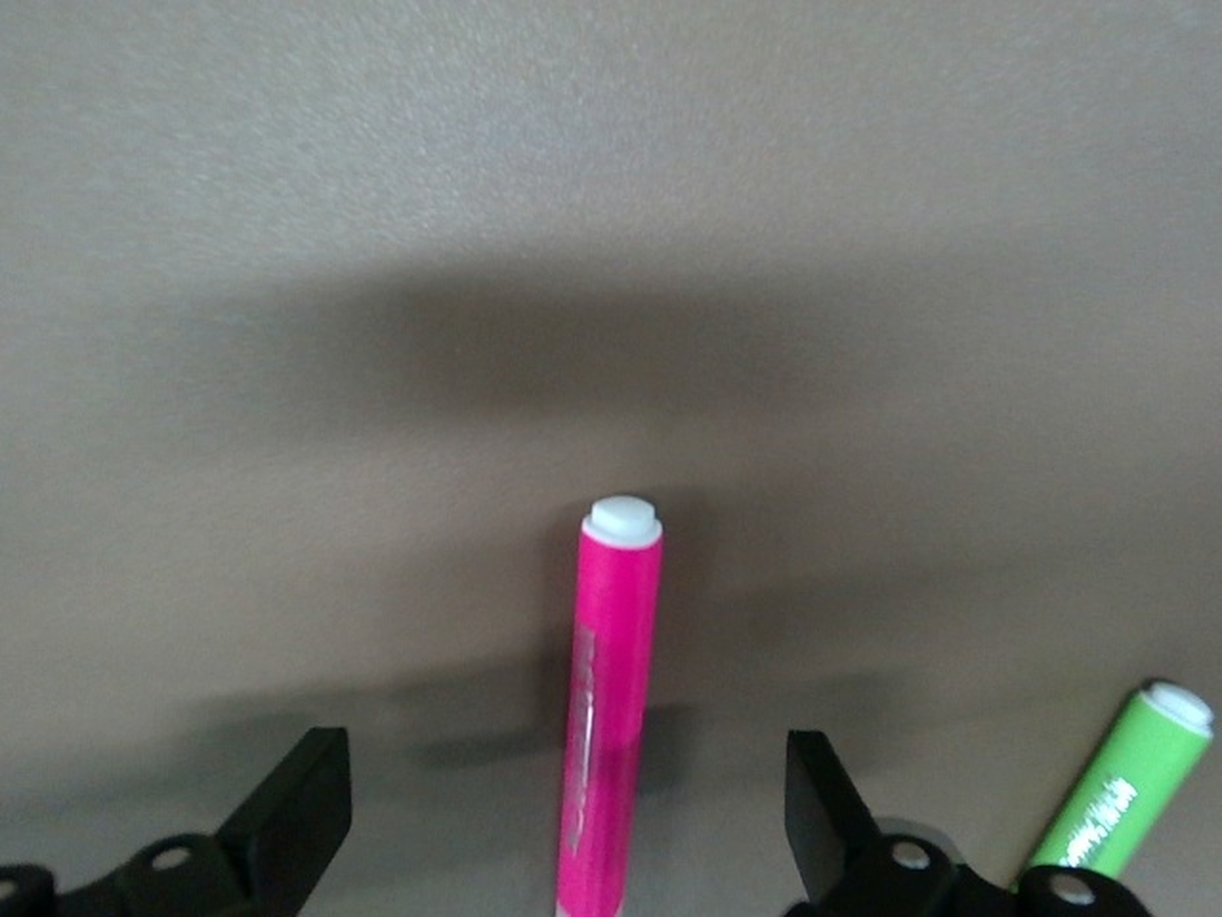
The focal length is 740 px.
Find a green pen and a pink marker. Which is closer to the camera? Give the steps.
Green pen: pixel (1123, 784), depth ≈ 17.5 cm
Pink marker: pixel (615, 709), depth ≈ 14.8 cm
Comparison: 14.8 < 17.5
Closer to the camera: pink marker
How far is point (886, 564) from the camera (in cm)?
16.0
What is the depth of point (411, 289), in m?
0.130
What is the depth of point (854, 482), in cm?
15.3
